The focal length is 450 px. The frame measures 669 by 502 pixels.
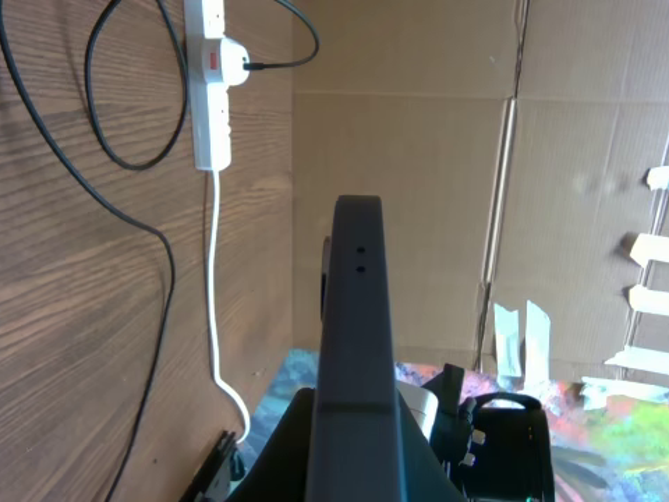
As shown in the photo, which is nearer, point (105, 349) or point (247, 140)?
point (105, 349)

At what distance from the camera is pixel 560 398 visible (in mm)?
1045

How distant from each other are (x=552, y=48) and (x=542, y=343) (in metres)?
0.61

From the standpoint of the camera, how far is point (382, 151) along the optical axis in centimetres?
93.5

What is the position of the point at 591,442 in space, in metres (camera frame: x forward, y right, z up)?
(1.065, 0.610, -0.455)

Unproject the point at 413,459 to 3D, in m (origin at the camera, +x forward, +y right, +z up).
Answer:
(0.070, 0.012, -0.032)

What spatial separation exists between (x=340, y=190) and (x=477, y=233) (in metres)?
0.30

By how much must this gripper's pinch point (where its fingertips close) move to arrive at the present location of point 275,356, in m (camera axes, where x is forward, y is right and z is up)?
(0.859, -0.124, -0.187)

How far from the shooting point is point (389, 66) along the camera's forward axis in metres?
0.89

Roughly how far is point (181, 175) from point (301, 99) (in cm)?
47.4

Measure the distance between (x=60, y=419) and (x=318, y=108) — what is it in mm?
737

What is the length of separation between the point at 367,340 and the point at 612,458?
1.28 meters

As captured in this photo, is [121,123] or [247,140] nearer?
[121,123]

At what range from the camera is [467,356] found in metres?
1.05

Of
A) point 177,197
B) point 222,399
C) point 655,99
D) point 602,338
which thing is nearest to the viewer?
point 177,197

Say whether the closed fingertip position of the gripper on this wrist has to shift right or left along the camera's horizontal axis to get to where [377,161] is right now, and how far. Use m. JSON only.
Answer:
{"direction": "right", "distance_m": 0.089}

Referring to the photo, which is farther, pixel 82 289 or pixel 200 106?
pixel 200 106

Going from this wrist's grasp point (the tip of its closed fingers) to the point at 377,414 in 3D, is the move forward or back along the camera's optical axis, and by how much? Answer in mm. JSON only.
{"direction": "back", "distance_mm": 25}

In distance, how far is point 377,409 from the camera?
2.78 inches

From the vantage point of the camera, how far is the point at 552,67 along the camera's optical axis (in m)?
0.84

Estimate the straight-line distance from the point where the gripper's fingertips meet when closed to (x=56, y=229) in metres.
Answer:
0.34

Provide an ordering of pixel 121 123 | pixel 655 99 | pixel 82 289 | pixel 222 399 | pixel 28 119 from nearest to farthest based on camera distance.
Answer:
1. pixel 28 119
2. pixel 82 289
3. pixel 121 123
4. pixel 222 399
5. pixel 655 99

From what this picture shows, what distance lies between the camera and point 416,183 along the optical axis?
3.095 ft

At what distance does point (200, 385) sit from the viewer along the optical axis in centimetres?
61.4

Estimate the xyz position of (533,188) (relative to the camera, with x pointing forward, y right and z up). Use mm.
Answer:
(908, 399, 125)

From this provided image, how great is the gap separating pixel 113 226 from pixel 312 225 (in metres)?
0.61

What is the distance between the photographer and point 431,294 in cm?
101.4
